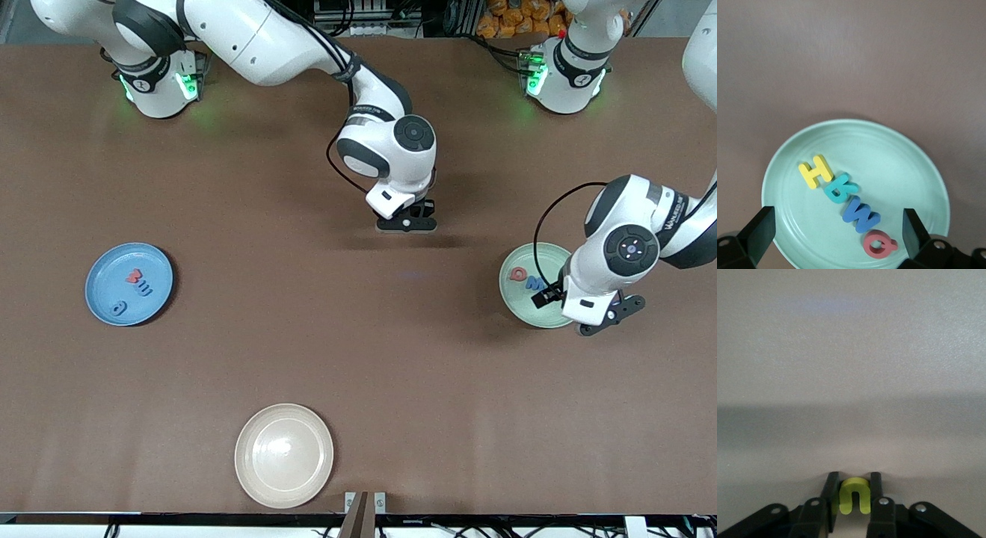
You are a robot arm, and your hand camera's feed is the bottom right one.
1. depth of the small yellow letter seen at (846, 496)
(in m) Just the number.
0.148
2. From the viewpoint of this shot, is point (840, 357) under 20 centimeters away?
Yes.
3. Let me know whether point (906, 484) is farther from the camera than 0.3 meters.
No.
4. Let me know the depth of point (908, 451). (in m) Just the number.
0.148
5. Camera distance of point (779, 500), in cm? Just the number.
15.9
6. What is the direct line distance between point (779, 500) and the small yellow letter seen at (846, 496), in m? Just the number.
0.050
